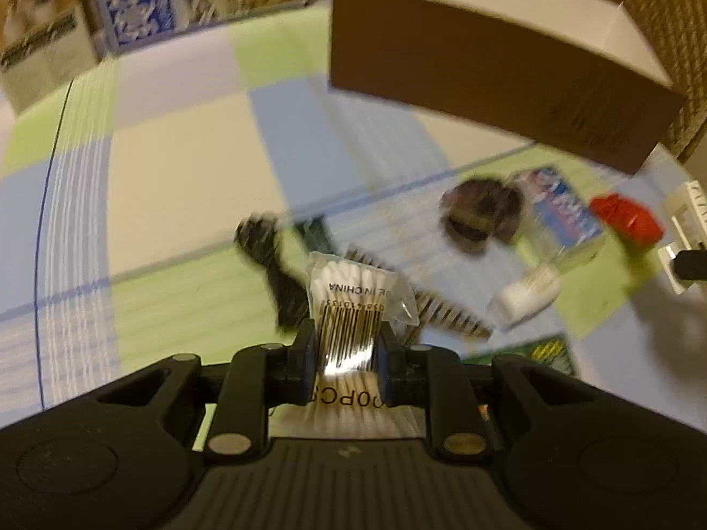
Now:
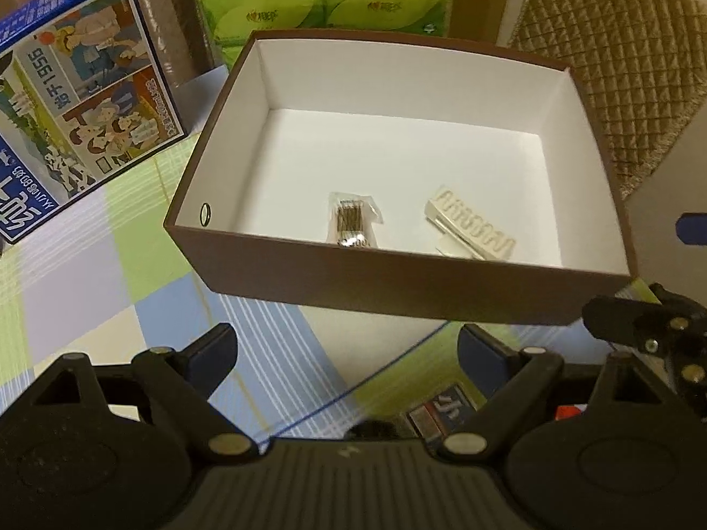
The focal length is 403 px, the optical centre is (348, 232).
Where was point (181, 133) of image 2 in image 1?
[305, 1]
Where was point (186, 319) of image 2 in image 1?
[300, 103]
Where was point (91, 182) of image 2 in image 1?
[214, 17]
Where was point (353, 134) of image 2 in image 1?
hidden
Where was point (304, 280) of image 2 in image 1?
[431, 58]
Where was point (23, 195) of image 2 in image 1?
[151, 7]
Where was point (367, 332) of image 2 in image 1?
[469, 134]
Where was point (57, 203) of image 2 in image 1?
[176, 27]
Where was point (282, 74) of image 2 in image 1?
out of view
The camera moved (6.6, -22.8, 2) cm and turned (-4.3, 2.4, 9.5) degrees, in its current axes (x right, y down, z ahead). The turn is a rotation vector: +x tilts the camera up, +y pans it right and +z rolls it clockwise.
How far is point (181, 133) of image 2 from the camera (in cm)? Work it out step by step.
In image 1: (305, 1)
Lens distortion: too large to triangulate
Depth by eye ≈ 46.1 cm
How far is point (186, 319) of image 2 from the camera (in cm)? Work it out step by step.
In image 1: (300, 103)
Lens distortion: too large to triangulate
Depth by eye ≈ 35.1 cm
